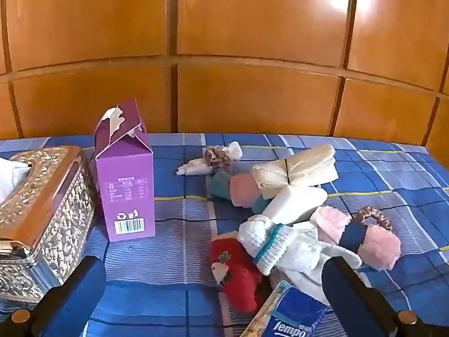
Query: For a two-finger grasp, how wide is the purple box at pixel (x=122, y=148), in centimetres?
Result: That'd be about 5.8 centimetres.
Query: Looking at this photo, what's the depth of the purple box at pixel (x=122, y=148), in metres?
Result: 0.263 metres from the camera.
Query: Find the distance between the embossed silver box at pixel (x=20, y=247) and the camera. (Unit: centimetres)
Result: Estimated at 17.0 centimetres.
